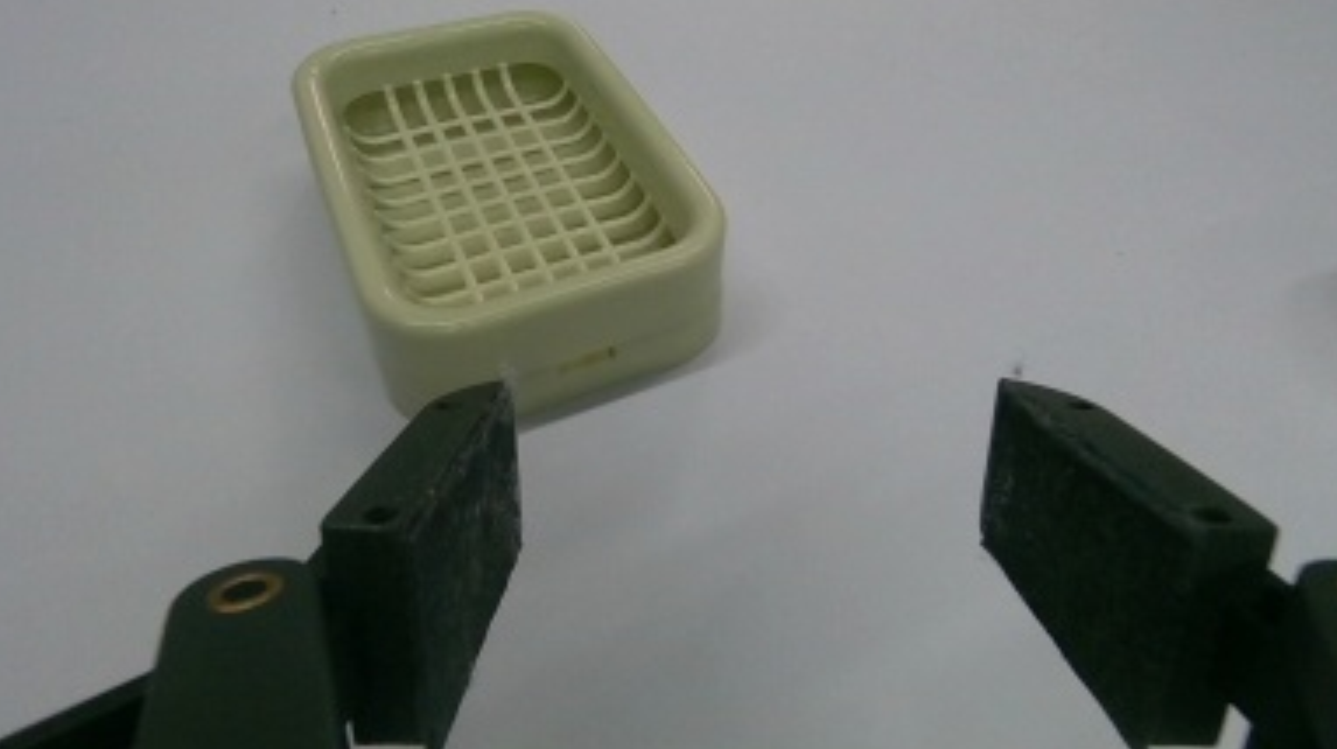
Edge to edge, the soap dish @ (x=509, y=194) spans 8 centimetres.
